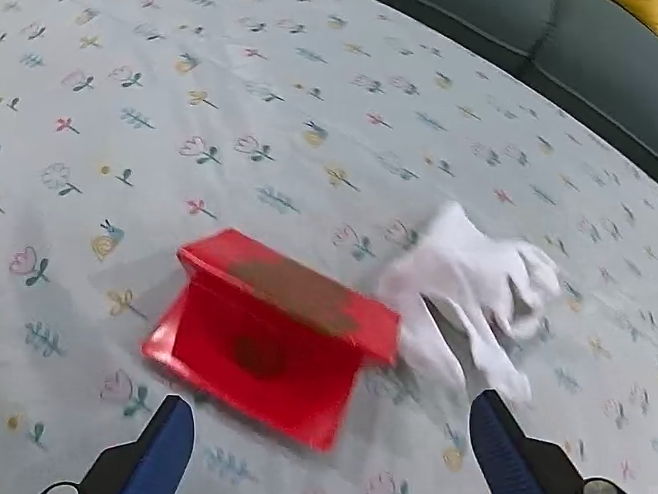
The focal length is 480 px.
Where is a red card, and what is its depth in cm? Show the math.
Location: (259, 332)
Edge pixels: (181, 292), (354, 379)
Apparent size = sqrt((354 - 181)^2 + (379 - 292)^2) = 194 px
True size ≈ 8.6 cm
Depth = focal length * true size / apparent size = 480 * 8.6 / 194 = 21.3 cm
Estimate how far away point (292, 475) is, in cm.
18.3
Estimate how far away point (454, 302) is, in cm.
22.4
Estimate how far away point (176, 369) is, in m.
0.184
